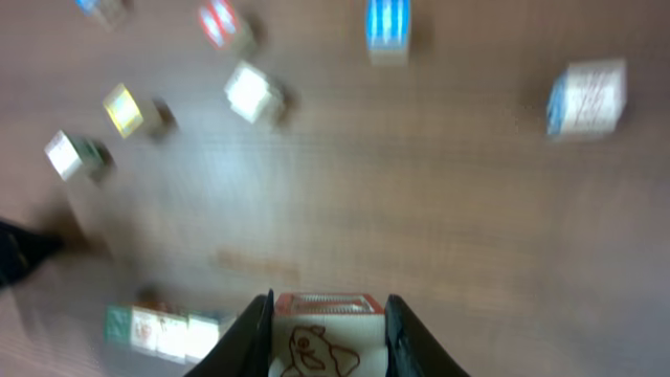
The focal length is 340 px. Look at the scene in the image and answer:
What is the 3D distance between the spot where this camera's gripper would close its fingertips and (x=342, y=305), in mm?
5

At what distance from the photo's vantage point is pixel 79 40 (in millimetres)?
381

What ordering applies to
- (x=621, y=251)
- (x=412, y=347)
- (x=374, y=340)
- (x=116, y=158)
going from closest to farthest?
(x=412, y=347) < (x=374, y=340) < (x=621, y=251) < (x=116, y=158)

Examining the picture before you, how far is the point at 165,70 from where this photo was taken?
13.49 inches

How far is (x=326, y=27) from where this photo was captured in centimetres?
29.6

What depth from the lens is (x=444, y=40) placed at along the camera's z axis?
0.876ft

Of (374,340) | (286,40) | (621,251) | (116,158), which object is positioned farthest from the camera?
(116,158)

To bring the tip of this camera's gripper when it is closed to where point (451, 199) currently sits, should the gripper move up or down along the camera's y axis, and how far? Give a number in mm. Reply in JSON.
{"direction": "up", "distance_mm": 26}

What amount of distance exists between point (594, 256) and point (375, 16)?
0.229m

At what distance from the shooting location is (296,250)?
0.289m

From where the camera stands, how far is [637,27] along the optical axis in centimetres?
23.1

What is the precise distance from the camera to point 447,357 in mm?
61

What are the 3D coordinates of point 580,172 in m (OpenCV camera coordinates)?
(0.174, -0.011, 0.235)

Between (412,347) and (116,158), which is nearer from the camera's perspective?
(412,347)

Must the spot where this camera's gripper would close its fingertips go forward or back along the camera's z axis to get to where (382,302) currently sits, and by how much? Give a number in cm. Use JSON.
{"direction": "forward", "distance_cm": 17.1}

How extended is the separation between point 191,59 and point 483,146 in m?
0.282

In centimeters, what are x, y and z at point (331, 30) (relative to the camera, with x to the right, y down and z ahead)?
(0.0, -13.6, 29.5)

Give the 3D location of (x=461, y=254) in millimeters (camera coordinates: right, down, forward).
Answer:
(96, 50, 253)

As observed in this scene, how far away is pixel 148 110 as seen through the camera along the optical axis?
0.324 metres

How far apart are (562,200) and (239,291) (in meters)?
0.266

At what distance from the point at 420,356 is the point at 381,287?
21.1 cm

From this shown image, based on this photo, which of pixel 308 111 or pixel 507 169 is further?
pixel 308 111

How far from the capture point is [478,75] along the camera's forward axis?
0.847ft

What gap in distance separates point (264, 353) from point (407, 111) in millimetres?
229

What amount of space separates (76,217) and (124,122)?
13.2 centimetres

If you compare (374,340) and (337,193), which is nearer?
(374,340)

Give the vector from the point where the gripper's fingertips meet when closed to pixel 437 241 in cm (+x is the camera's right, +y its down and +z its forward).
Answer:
(8.0, 0.6, 16.3)
